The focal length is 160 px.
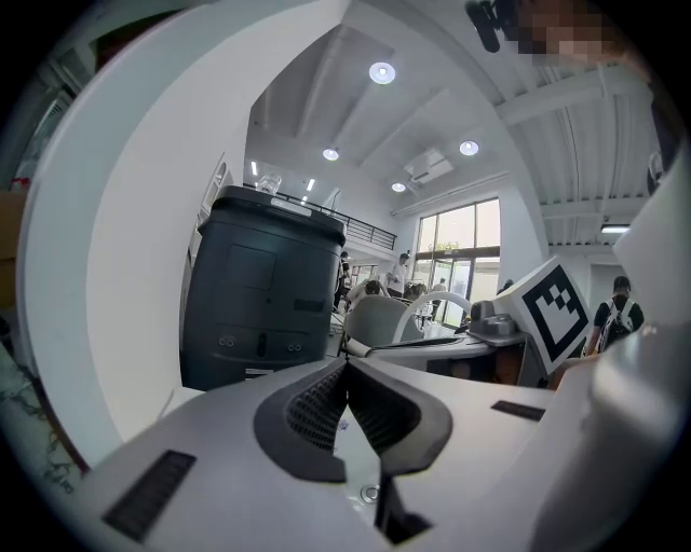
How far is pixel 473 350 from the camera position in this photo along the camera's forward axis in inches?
3.37

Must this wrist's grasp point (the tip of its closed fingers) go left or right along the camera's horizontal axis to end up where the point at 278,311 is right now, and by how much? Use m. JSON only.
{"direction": "left", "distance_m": 0.227}

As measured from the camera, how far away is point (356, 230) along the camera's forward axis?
6476 millimetres

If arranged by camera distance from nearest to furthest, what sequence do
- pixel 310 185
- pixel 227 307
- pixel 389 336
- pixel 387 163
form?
pixel 227 307 < pixel 389 336 < pixel 387 163 < pixel 310 185

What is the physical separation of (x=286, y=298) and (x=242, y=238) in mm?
237

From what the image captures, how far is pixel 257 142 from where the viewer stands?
4.39 meters

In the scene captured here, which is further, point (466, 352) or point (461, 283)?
point (461, 283)

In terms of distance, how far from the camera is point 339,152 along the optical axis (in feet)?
16.50

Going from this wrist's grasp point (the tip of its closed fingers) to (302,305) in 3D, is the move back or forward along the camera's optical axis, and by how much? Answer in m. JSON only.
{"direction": "forward", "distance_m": 0.446}

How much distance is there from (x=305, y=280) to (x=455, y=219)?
244.65 inches

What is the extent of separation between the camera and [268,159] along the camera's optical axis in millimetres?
4865

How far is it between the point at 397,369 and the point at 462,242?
597.7 centimetres

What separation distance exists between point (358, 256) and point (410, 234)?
2385mm

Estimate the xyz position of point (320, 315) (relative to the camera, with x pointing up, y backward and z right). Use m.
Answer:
(-0.143, -0.596, -0.091)

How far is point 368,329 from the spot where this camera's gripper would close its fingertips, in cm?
72.0

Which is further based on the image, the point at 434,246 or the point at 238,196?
the point at 434,246

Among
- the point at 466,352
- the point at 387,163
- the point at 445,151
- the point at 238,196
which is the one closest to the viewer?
the point at 466,352

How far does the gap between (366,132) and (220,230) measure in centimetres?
578.5

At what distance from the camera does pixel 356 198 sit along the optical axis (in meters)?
6.18

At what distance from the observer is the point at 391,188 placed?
6.16 metres

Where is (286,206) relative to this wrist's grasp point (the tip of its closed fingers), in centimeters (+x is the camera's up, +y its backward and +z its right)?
(26.5, -33.8, -18.0)

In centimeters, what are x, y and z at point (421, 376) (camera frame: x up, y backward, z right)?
(-5.1, -7.1, 3.9)

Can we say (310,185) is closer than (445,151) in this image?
No

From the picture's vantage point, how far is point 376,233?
678.0 centimetres

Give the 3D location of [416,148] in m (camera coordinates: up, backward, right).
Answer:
(4.075, -4.088, 2.252)

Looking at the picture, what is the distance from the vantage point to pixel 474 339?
11.4 cm

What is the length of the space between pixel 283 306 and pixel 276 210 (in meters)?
0.31
